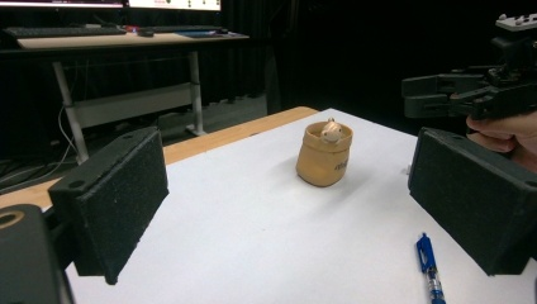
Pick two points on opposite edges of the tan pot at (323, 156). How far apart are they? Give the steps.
Physical size ≈ 7.2 cm
Opposite edges: (302, 148), (347, 159)
Apparent size = √((347 - 302)² + (159 - 148)²) = 46 px
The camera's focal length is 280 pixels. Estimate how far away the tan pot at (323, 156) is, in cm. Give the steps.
Depth = focal length × physical size / apparent size = 280 × 7.2 / 46 = 43.8 cm
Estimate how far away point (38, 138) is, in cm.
143.9
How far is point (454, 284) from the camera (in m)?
0.281
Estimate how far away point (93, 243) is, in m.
0.069
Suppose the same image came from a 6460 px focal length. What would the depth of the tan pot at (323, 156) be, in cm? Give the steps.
Depth = focal length × physical size / apparent size = 6460 × 7.2 / 46 = 1011.1 cm
